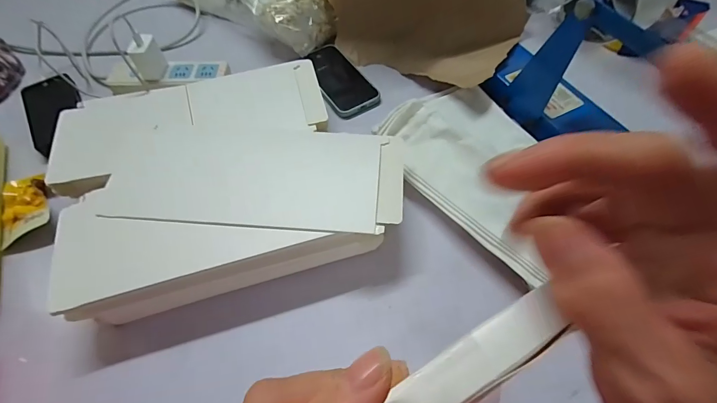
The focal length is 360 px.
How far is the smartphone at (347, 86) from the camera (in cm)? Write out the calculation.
Edges: (318, 48), (364, 112)
Actual size across the line of sight ≈ 13.0 cm
Size in pixels = √((364 - 318)² + (112 - 48)²) = 79 px
Depth = focal length × actual size / size in pixels = 360 × 13.0 / 79 = 59.2 cm
